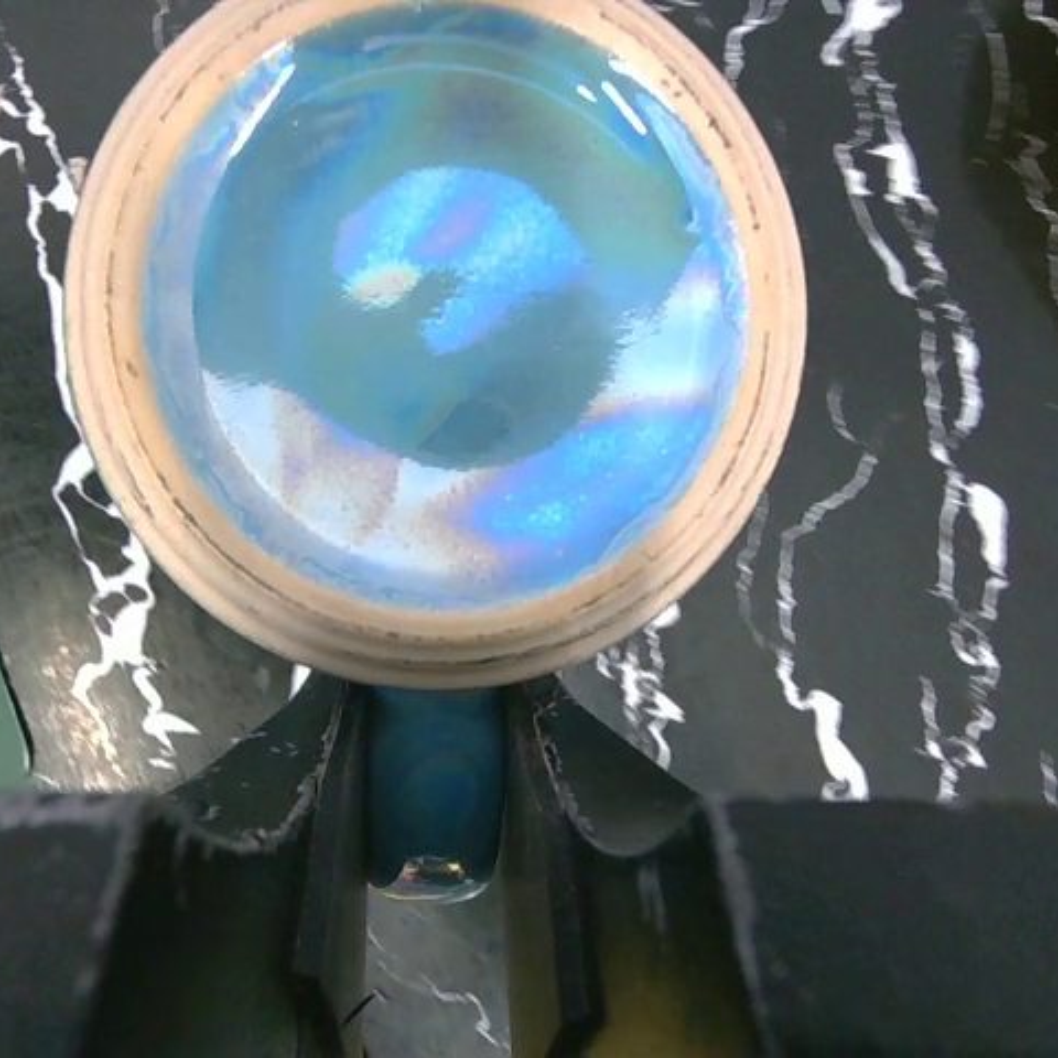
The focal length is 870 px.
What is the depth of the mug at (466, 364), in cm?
9.1
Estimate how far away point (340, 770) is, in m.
0.095
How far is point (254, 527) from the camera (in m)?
0.088
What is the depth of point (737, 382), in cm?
9.1
